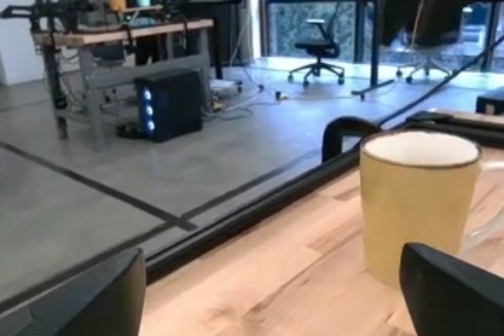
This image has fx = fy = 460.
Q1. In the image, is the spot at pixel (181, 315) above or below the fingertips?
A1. below

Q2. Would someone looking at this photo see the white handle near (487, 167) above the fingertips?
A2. yes

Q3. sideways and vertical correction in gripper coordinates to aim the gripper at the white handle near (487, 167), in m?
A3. right: 0.20 m, down: 0.06 m

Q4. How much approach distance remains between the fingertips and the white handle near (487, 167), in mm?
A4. 264 mm

